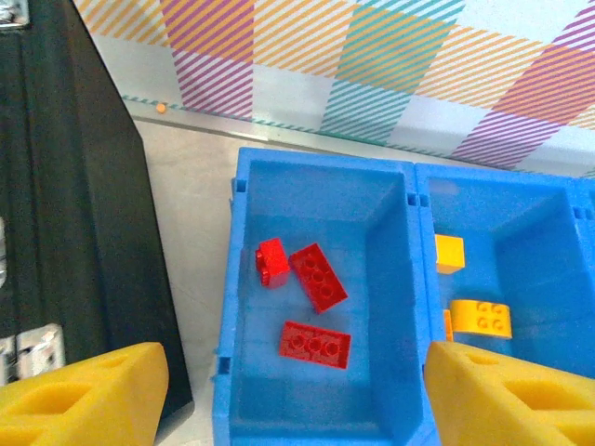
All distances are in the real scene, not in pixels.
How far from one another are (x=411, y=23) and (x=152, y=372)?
342mm

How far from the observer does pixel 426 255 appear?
28.8 cm

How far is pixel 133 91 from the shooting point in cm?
44.9

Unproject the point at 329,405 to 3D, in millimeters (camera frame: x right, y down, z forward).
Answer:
(35, 170, 339)

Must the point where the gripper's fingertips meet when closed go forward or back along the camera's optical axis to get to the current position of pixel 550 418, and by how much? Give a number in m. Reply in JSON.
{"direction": "back", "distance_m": 0.035}

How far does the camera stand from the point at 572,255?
31.4cm

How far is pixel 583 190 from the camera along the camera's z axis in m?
0.327

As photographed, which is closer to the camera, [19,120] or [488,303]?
[19,120]

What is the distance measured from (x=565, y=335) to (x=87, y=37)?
1.480ft

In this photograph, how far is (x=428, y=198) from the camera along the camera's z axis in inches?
12.08

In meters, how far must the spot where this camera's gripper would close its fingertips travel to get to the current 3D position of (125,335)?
0.125

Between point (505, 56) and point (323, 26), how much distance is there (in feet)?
0.559

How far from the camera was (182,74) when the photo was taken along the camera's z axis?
1.353 feet

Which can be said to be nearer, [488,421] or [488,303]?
[488,421]

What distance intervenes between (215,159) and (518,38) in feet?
1.057

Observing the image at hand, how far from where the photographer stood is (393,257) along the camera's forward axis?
0.321m

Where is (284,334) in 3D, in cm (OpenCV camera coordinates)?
(-0.8, 10.2, 33.8)

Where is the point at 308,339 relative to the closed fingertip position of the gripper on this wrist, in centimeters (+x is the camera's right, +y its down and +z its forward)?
(1.4, 7.4, 25.4)

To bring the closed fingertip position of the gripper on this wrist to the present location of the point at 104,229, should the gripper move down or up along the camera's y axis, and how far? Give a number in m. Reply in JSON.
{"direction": "up", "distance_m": 0.032}

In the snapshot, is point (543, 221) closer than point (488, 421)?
No

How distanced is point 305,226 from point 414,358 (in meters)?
0.182

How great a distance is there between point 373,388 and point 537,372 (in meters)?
0.300

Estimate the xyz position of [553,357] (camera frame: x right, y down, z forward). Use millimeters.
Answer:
(235, 120, 324)

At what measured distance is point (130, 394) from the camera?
0.243 ft

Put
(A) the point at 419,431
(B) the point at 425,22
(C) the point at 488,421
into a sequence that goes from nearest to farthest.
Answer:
(C) the point at 488,421
(A) the point at 419,431
(B) the point at 425,22

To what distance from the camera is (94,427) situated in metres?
0.061

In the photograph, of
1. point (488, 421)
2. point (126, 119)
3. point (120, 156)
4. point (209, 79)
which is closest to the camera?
point (488, 421)
